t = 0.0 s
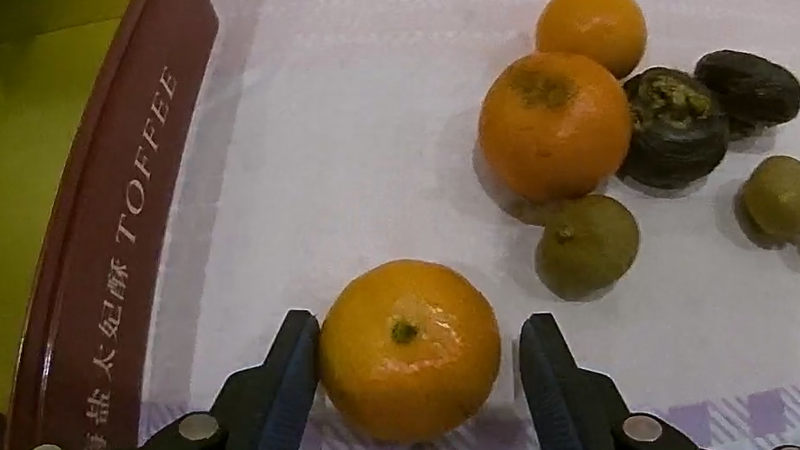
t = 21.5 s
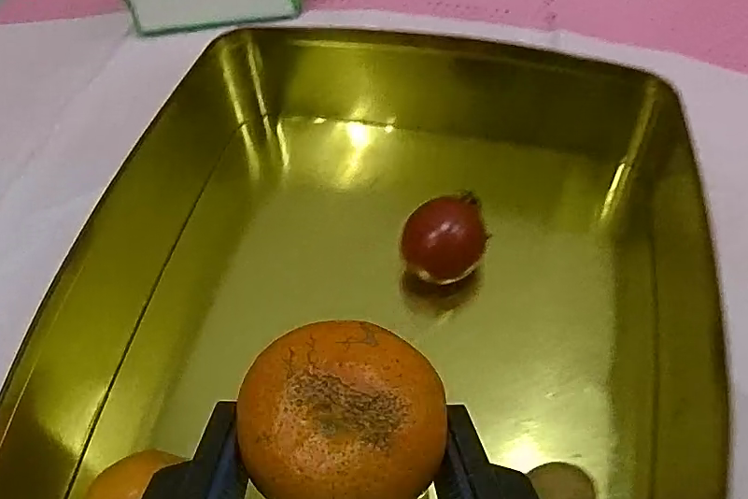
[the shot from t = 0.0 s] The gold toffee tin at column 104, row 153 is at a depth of 12 centimetres.
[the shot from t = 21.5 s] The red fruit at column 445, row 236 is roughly 3 centimetres across.
